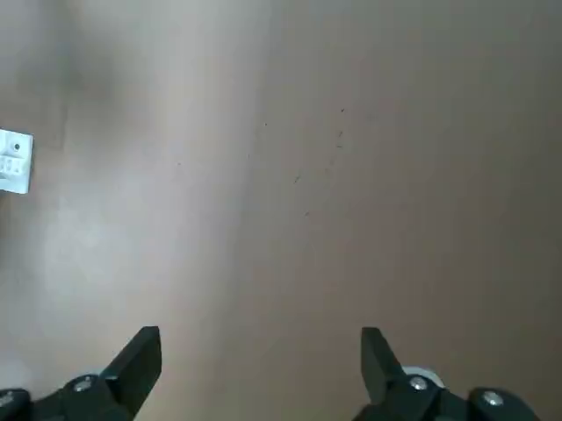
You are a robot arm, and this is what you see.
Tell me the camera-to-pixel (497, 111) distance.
0.520 m
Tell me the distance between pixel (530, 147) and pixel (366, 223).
0.278 m
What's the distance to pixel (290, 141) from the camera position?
0.542 m
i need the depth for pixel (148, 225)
0.571 m
